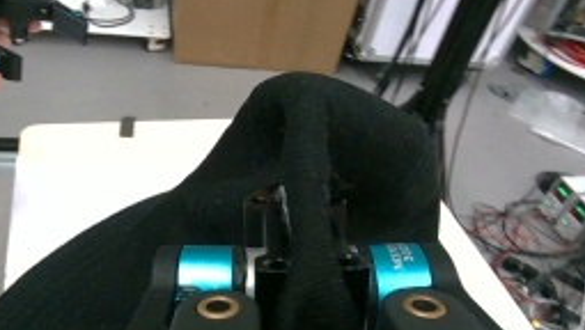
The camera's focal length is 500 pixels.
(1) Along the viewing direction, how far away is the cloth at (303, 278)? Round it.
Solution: 8 centimeters
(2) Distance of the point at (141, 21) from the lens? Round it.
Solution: 218 centimeters
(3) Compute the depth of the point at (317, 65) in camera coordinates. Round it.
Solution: 232 centimeters
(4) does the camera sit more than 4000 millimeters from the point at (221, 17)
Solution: No
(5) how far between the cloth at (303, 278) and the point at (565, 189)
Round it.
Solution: 200 centimeters
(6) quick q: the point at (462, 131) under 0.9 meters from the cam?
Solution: No
